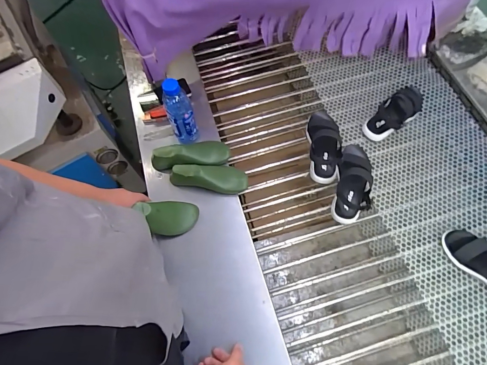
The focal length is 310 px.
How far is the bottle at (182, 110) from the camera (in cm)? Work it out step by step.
Opposite edges: (167, 77), (189, 143)
Physical size ≈ 18.4 cm
Size in pixels = √((189 − 167)² + (143 − 77)²) = 70 px
Depth = focal length × physical size / size in pixels = 310 × 18.4 / 70 = 81.5 cm
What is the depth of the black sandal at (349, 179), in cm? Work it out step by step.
Opposite edges: (358, 145), (345, 224)
Physical size ≈ 21.9 cm
Size in pixels = √((358 − 345)² + (224 − 145)²) = 80 px
Depth = focal length × physical size / size in pixels = 310 × 21.9 / 80 = 84.9 cm
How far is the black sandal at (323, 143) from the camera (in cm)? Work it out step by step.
Opposite edges: (321, 110), (328, 184)
Physical size ≈ 21.0 cm
Size in pixels = √((328 − 321)² + (184 − 110)²) = 74 px
Depth = focal length × physical size / size in pixels = 310 × 21.0 / 74 = 88.0 cm
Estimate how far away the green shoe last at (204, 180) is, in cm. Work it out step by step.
Opposite edges: (171, 170), (248, 183)
Physical size ≈ 20.9 cm
Size in pixels = √((248 − 171)² + (183 − 170)²) = 78 px
Depth = focal length × physical size / size in pixels = 310 × 20.9 / 78 = 83.1 cm
